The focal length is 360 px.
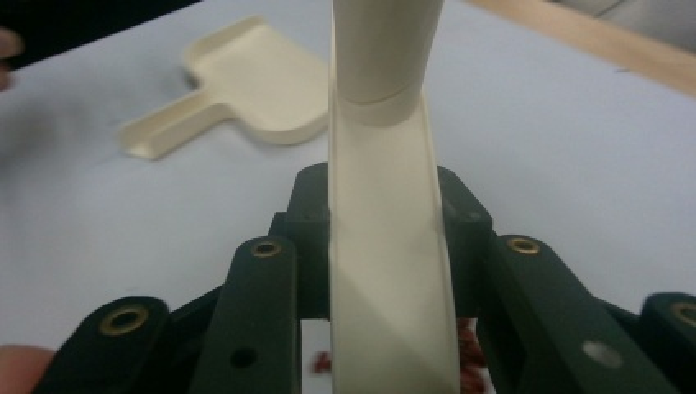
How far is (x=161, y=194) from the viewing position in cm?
25.8

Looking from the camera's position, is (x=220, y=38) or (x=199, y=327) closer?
(x=199, y=327)

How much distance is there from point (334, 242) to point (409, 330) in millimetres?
24

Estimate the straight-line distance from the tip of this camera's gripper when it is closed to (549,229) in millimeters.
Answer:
161

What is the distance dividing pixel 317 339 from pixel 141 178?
183 mm

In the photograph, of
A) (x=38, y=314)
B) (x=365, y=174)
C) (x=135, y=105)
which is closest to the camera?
(x=365, y=174)

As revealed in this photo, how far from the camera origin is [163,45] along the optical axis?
0.379 meters

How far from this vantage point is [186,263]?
0.224 metres

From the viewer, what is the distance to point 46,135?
30.4 cm

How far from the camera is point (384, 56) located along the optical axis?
0.253ft

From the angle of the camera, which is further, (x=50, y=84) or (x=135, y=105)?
(x=50, y=84)

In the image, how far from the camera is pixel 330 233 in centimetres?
8.1

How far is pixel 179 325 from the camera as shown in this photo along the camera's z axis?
6.5 cm

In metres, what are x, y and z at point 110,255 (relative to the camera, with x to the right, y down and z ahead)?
(-0.154, 0.038, 0.230)

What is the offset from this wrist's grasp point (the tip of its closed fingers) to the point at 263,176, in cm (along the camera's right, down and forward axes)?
(-7.0, -2.1, 15.0)

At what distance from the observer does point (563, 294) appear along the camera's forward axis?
0.193 ft

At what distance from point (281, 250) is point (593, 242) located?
0.710 feet

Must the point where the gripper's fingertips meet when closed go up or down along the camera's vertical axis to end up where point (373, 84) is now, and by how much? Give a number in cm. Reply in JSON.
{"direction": "up", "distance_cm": 3.3}

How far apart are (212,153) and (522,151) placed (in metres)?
0.235

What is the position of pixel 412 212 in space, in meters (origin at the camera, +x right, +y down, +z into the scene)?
(0.015, 0.004, 0.083)

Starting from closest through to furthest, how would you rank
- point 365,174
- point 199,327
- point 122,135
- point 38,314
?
point 199,327 < point 365,174 < point 38,314 < point 122,135

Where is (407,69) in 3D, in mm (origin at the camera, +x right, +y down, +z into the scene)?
(14, -29, 82)

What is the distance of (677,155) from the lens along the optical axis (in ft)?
0.822

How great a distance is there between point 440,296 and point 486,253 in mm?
14

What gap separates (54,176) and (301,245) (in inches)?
11.53

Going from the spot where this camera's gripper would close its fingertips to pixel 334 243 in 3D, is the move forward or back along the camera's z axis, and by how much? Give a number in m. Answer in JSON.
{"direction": "back", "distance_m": 0.032}

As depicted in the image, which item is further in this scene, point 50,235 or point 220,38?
point 220,38
